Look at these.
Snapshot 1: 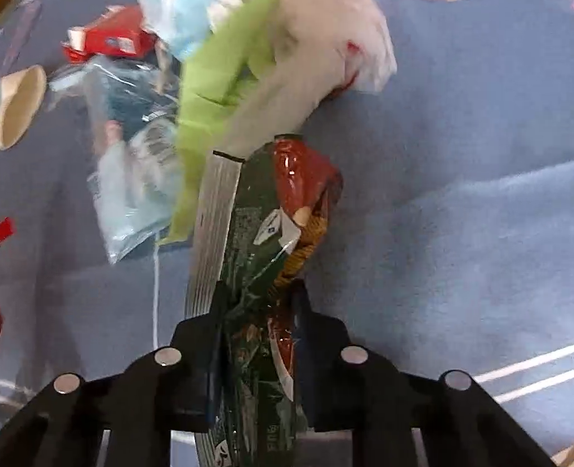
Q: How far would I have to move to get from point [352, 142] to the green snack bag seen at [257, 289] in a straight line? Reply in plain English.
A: The estimated distance from the green snack bag seen at [257, 289] to point [352, 142] is 10.5cm.
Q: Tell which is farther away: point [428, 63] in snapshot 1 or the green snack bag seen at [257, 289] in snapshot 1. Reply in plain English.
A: Looking at point [428, 63] in snapshot 1 and the green snack bag seen at [257, 289] in snapshot 1, the one further back is point [428, 63] in snapshot 1.
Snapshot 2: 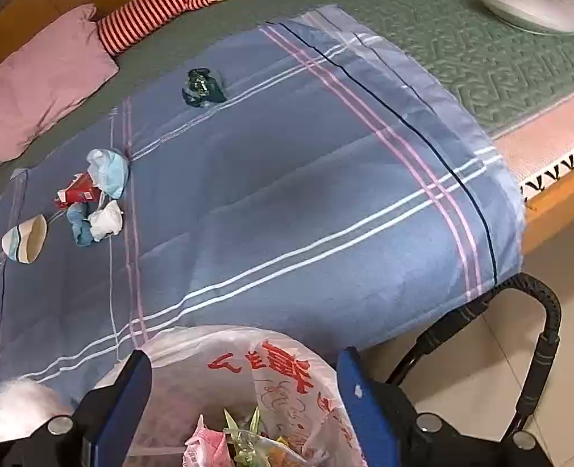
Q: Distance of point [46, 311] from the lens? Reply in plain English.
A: In camera coordinates, point [46, 311] has a depth of 40.7cm.
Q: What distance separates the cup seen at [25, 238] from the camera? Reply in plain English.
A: From the lens, the cup seen at [25, 238] is about 48.2cm away.
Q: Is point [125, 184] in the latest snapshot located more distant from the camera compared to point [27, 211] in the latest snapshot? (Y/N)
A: N
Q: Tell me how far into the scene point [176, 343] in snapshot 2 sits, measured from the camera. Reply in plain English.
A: As far as I can tell, point [176, 343] in snapshot 2 is 28.0cm from the camera.
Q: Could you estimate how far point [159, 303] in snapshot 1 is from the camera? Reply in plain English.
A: The distance between the lens and point [159, 303] in snapshot 1 is 16.7cm.
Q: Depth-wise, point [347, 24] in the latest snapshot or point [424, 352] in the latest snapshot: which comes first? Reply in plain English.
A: Between point [424, 352] in the latest snapshot and point [347, 24] in the latest snapshot, the nearer to the camera turns out to be point [424, 352] in the latest snapshot.
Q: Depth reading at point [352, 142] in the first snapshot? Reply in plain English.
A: Seen from the camera, point [352, 142] in the first snapshot lies at a depth of 17.4cm.
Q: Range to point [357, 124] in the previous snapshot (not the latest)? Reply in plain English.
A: Seen from the camera, point [357, 124] in the previous snapshot (not the latest) lies at a depth of 17.7cm.
